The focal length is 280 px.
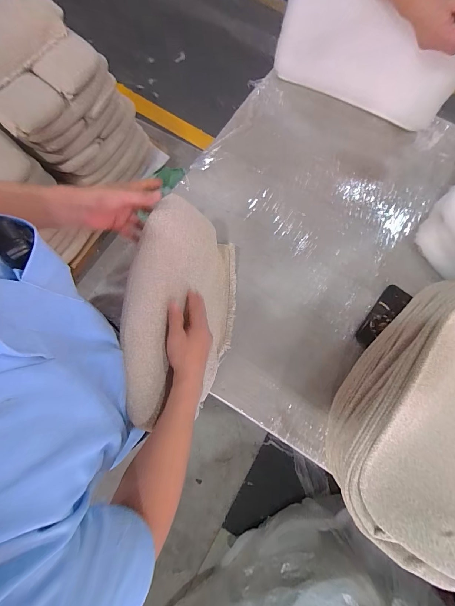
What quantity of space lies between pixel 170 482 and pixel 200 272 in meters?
0.386

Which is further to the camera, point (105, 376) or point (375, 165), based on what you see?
point (375, 165)

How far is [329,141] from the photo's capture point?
79.6cm

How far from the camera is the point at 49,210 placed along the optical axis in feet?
1.479

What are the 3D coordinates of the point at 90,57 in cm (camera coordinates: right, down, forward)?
(-50.2, -90.1, 102.5)

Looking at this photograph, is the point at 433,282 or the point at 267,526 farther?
the point at 267,526

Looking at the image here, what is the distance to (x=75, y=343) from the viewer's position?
1.005 feet

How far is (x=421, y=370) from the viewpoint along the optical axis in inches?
17.72

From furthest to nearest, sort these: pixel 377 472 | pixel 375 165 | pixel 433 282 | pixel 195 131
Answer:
1. pixel 195 131
2. pixel 375 165
3. pixel 433 282
4. pixel 377 472

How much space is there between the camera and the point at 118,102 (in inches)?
47.81

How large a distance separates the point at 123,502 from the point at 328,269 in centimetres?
62.0

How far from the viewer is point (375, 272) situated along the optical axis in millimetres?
699

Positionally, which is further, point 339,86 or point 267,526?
point 267,526

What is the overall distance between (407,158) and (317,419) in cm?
75.1

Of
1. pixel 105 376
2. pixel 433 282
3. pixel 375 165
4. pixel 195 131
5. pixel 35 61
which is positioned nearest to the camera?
pixel 105 376

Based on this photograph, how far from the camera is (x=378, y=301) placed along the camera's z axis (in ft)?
2.227

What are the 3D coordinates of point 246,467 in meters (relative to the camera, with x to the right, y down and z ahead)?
(0.082, 0.724, 1.231)

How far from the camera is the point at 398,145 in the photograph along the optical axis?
795 mm

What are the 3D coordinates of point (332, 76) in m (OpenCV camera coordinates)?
(0.296, -0.642, 0.790)

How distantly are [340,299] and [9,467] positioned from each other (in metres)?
0.660

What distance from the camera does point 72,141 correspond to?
1109mm

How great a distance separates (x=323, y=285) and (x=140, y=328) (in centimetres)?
45.3

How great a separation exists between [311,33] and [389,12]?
0.607 ft
